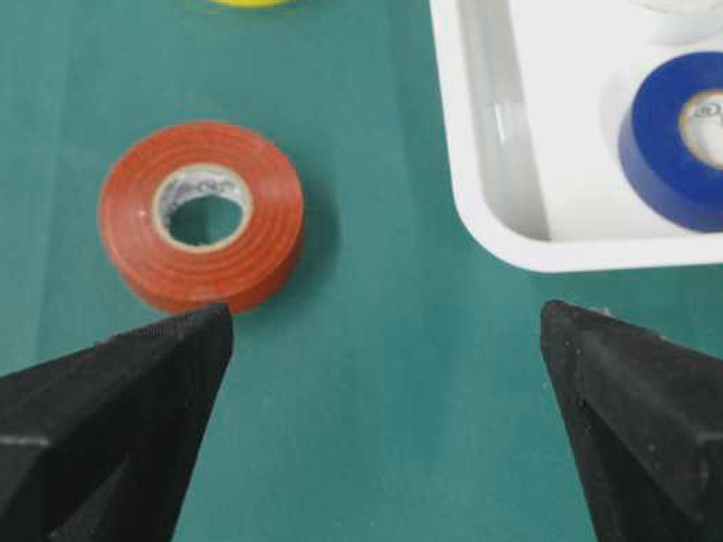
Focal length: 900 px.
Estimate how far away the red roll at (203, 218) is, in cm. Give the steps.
True span ≈ 7.2 cm
Endpoints: (99, 218), (303, 218)
Apparent span = 303 - 99 = 204 px
Distance from the camera = focal length × true span / apparent span = 900 × 7.2 / 204 = 31.8 cm
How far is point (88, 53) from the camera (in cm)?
37.0
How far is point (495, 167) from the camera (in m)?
0.35
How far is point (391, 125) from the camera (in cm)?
36.4
